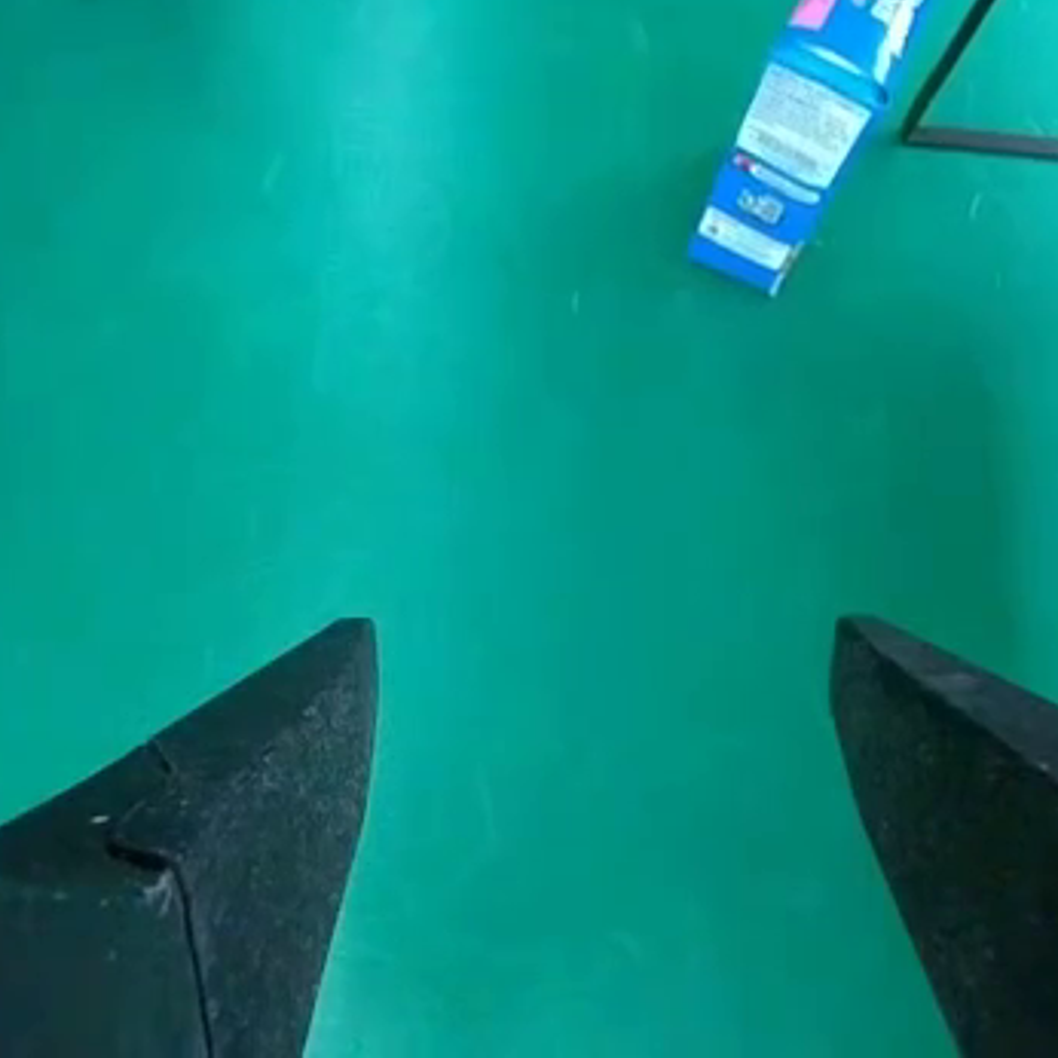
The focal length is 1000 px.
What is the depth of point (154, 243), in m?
0.410
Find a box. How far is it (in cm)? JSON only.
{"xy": [836, 50], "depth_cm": 30.7}
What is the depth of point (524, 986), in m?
0.331
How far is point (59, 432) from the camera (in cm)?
38.1
